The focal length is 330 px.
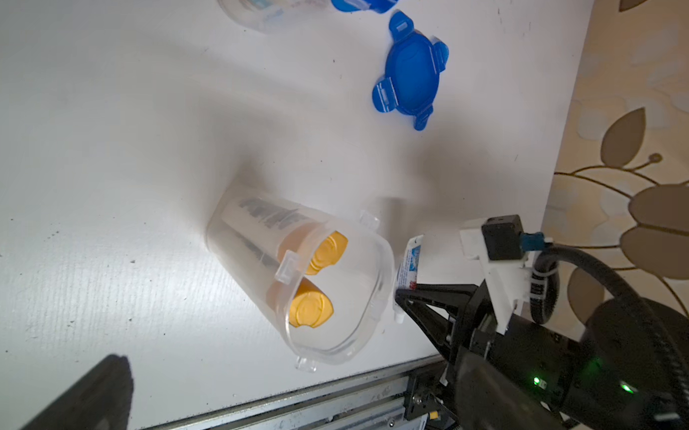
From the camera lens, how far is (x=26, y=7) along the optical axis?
0.529 feet

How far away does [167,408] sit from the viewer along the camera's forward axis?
28.0cm

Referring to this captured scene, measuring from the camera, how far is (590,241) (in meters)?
0.74

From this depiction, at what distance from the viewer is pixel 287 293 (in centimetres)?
17.2

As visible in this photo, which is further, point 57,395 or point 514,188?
point 514,188

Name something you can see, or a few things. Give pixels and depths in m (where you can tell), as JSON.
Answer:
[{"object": "open clear jar", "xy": [299, 280]}, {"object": "toothpaste tube", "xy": [411, 260], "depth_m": 0.450}]

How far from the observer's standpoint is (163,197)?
0.24 meters

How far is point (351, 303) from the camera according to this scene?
0.23 meters

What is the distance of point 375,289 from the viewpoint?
226 mm

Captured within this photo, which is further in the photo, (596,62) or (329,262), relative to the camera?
(596,62)

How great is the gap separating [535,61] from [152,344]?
659 mm

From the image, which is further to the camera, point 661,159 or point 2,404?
point 661,159

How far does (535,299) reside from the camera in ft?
1.09

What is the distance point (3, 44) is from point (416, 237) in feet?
1.42

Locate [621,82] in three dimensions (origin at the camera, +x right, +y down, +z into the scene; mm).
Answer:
(524, -243, 712)

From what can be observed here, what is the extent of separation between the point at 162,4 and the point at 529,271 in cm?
36.1

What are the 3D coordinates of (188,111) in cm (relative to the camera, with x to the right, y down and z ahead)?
(-12.0, -7.5, 23.6)

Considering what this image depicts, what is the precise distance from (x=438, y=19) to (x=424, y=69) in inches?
2.64
